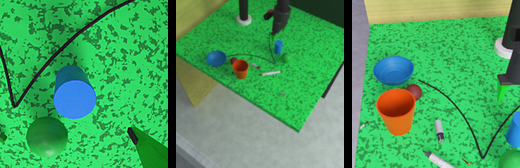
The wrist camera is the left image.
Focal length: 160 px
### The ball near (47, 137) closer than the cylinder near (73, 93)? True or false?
False.

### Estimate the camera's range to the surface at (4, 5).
Approximately 17.1 centimeters.

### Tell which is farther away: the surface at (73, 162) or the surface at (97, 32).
The surface at (73, 162).

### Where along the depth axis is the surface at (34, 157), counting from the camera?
Approximately 24.7 centimeters.

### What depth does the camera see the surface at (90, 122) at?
Approximately 23.8 centimeters.

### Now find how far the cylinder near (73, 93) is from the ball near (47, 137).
Approximately 7.0 centimeters.

